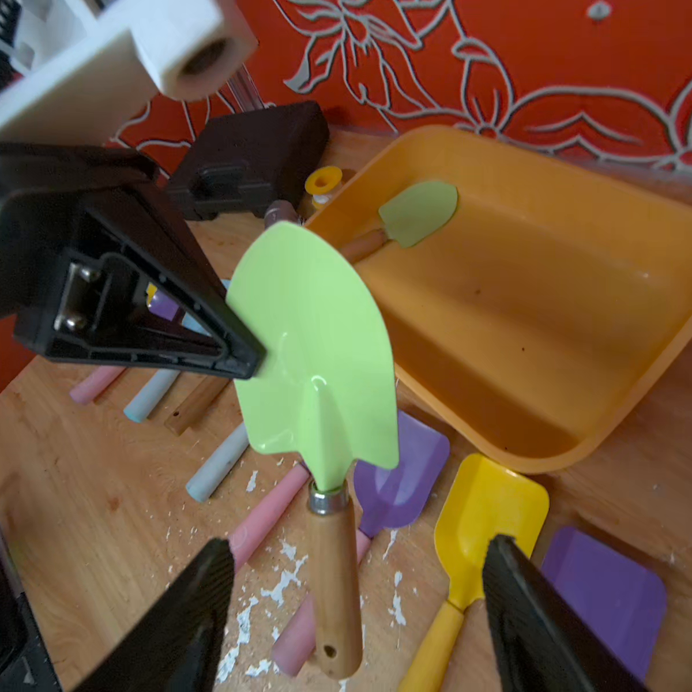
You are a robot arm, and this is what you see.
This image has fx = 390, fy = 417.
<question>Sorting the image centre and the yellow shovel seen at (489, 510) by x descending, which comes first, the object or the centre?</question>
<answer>The object.</answer>
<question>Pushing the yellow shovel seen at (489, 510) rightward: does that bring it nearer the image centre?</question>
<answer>No.</answer>
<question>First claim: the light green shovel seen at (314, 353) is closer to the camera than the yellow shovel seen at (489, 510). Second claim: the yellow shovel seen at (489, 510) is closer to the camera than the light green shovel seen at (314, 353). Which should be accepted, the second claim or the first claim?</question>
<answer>The first claim.</answer>
